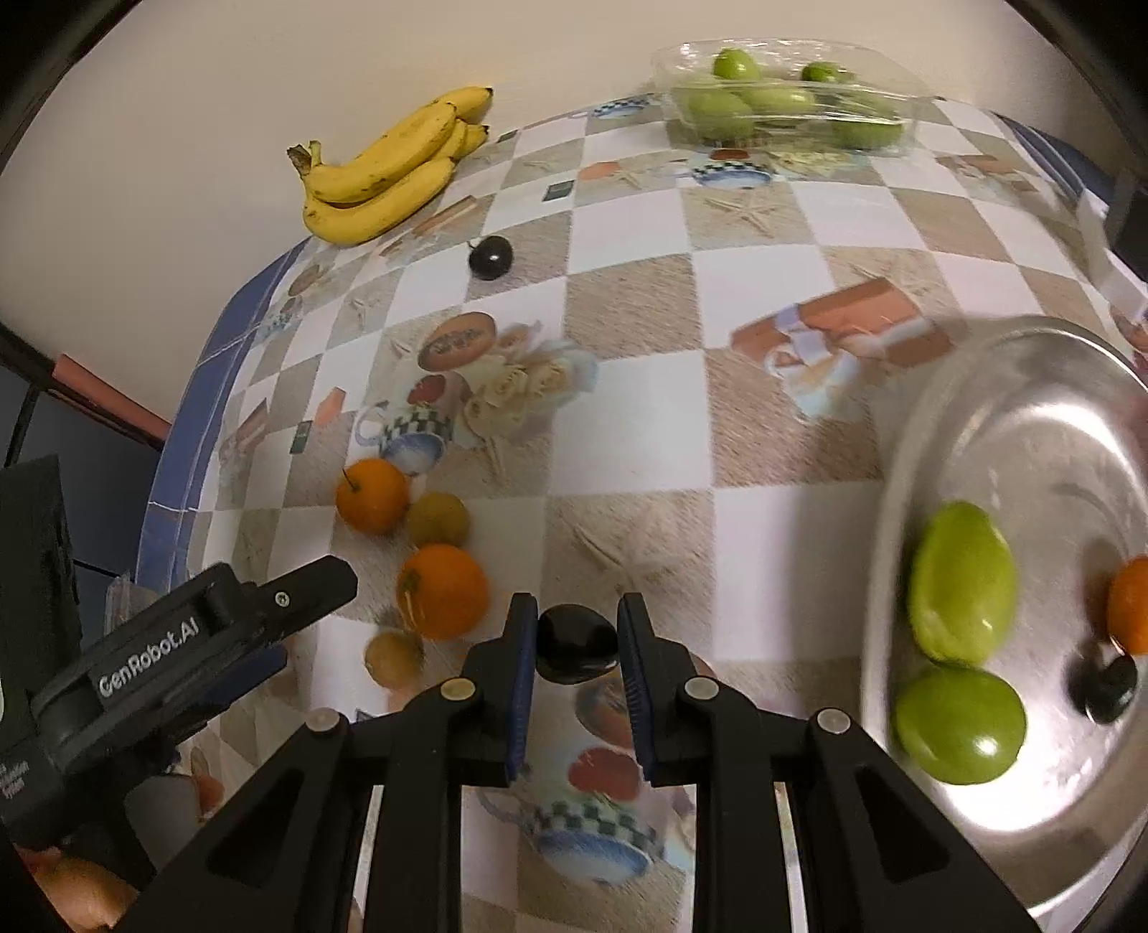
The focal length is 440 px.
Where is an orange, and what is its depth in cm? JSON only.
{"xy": [443, 589], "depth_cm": 15.3}
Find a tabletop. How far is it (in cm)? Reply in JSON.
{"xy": [646, 409], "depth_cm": 17.4}
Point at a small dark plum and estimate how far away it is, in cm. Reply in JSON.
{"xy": [575, 644], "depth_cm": 11.5}
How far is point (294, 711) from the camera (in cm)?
19.4
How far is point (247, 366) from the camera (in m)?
0.36
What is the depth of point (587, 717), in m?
0.14
